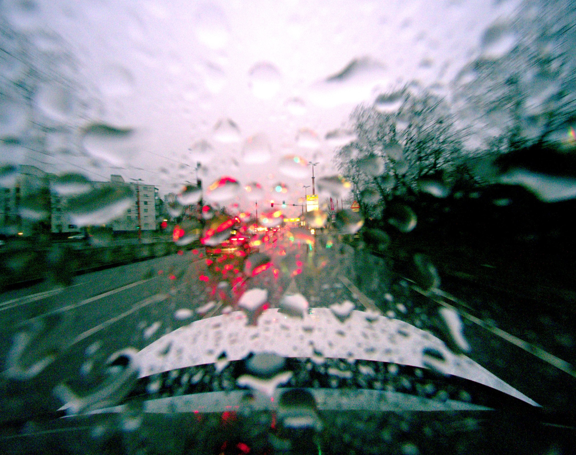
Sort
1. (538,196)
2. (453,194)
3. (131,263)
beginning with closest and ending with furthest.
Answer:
(131,263) → (538,196) → (453,194)

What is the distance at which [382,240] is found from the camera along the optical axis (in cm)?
1748

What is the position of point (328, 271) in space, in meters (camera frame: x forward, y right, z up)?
(37.12, 6.23, -7.67)

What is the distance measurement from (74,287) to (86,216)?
93.3 m

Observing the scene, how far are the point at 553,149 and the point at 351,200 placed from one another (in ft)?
38.6

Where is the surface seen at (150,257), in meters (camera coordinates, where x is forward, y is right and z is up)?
(11.19, -7.36, -1.61)

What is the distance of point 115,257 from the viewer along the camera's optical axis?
35.5 feet

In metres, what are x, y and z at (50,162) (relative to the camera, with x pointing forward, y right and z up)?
(7.34, -8.22, 2.15)

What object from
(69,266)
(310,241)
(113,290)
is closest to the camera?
(113,290)

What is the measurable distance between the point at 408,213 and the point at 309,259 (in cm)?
1796

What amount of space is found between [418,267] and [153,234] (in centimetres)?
8162

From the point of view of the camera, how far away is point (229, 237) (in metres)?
8.79

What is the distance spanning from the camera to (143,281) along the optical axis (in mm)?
6253

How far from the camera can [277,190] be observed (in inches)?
1501

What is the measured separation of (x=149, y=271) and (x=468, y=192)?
18750mm

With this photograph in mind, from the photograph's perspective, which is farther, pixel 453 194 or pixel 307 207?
pixel 307 207

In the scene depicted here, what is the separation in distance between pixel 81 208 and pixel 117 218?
11171 mm

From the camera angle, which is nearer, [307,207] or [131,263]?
[131,263]

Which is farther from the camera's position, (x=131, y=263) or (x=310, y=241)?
(x=310, y=241)

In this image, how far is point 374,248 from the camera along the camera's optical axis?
42.0ft

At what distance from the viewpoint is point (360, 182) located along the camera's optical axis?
1924 centimetres

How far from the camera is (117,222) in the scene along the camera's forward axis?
74616mm

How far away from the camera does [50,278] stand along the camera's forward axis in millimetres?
6647
